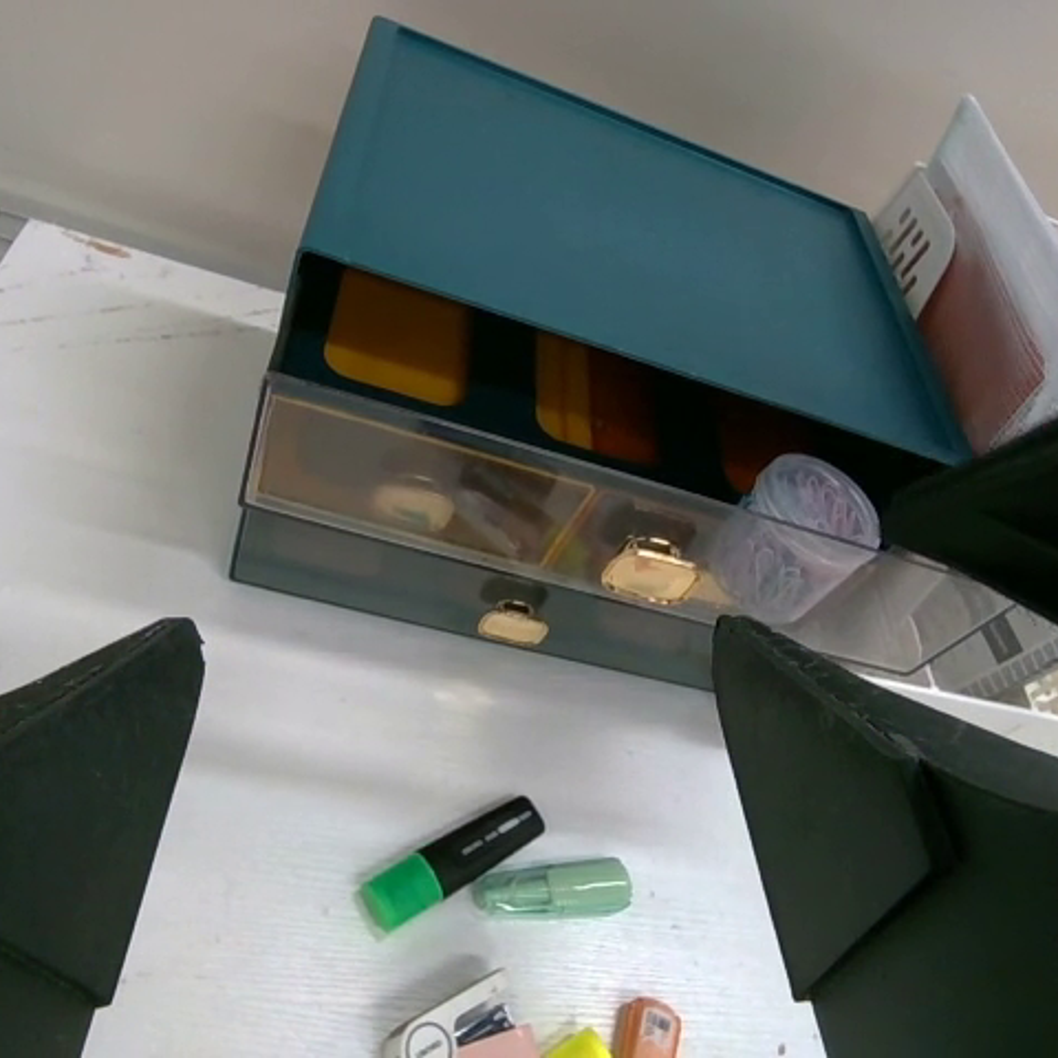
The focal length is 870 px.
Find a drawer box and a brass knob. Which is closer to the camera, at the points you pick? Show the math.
Drawer box: at (563, 320), depth ≈ 35.8 cm
Brass knob: at (510, 622), depth ≈ 48.9 cm
Comparison: 35.8 < 48.9
Closer: drawer box
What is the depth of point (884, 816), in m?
0.086
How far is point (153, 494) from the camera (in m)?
0.514
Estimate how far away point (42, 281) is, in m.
0.586
